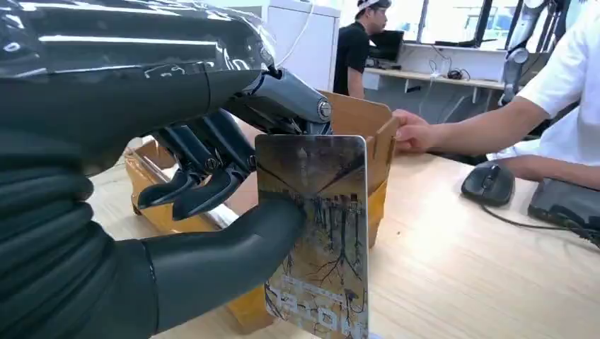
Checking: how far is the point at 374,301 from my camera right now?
239 mm.

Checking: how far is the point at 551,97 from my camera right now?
628 mm.

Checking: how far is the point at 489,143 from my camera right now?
616 mm.

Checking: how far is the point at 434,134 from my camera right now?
560 mm.

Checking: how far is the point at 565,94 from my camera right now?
620 mm.

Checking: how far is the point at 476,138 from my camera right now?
603 mm.

